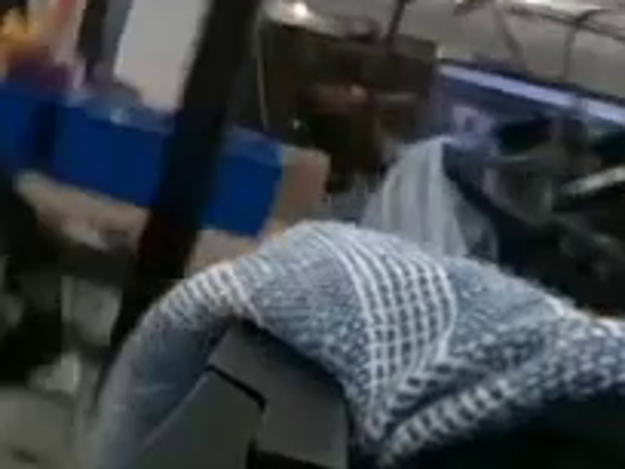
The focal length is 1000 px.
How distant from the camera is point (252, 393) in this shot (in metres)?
0.072

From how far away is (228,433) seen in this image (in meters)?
0.067

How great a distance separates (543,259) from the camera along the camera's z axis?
2.121 ft

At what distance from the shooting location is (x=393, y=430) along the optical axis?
0.074 metres

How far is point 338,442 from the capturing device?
0.224ft

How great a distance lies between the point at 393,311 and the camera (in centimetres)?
9.0

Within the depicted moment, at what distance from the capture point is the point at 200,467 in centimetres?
6.3

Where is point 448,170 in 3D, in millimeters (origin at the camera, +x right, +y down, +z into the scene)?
(87, -43, 649)

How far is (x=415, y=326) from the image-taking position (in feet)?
0.283

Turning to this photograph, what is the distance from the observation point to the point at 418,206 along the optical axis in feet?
2.081
